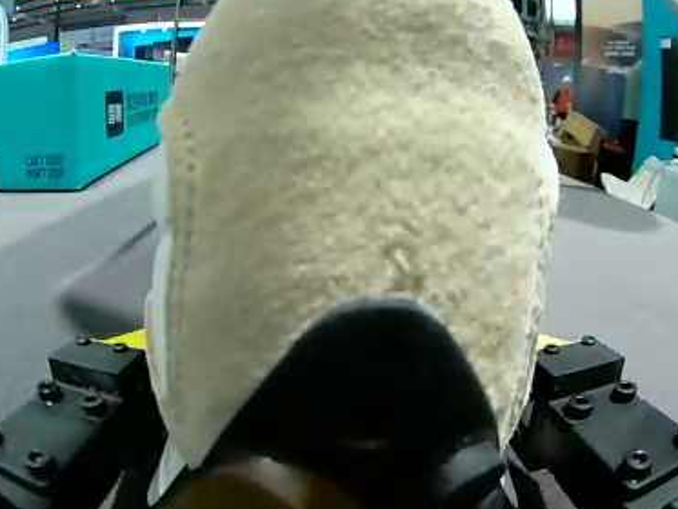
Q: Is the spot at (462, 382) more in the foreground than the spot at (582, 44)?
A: Yes
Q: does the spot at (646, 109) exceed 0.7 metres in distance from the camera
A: Yes
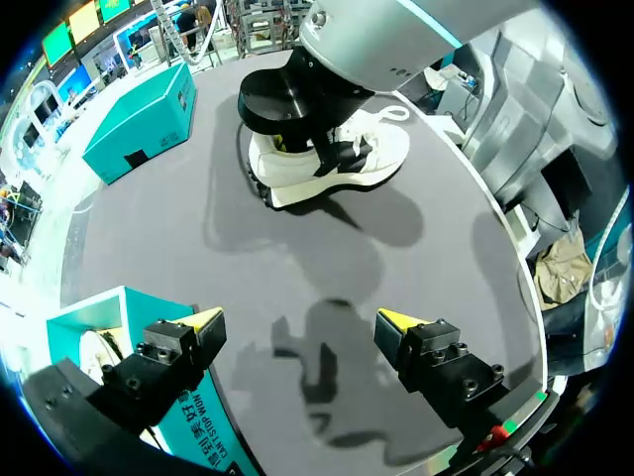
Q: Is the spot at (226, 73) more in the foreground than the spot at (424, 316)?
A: No
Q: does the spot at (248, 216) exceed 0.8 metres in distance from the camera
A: No
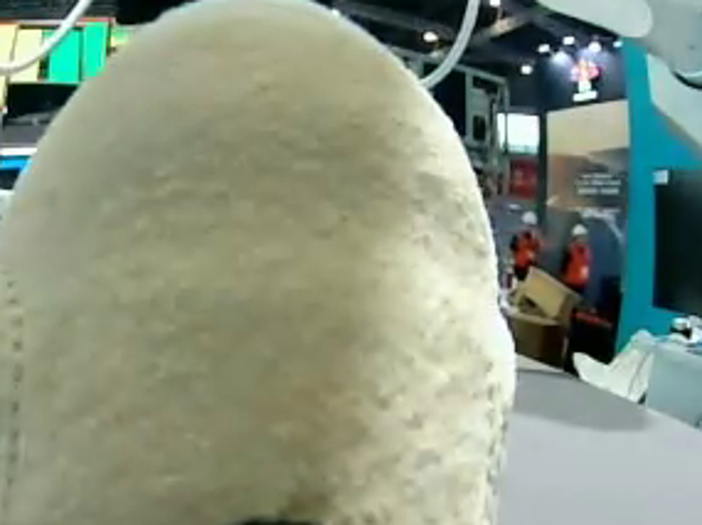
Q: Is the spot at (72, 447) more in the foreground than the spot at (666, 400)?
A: Yes
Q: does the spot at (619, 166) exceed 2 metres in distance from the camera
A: Yes
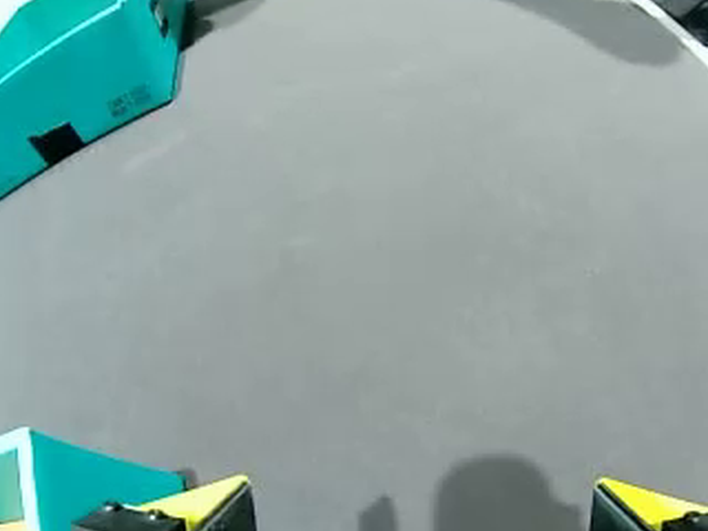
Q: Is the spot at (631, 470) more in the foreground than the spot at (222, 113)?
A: Yes
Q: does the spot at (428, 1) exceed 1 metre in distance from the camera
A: No
